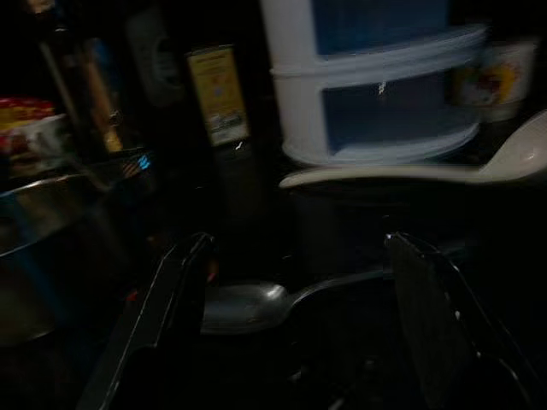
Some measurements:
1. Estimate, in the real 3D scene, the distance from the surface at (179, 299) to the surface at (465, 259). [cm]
Just about 21 cm.
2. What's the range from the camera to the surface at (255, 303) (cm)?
That's 21 cm.
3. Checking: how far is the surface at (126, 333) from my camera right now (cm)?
Close to 7 cm.
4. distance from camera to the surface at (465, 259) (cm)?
22 cm.
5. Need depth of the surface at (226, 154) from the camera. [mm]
Its depth is about 535 mm.
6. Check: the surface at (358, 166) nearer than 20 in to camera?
yep
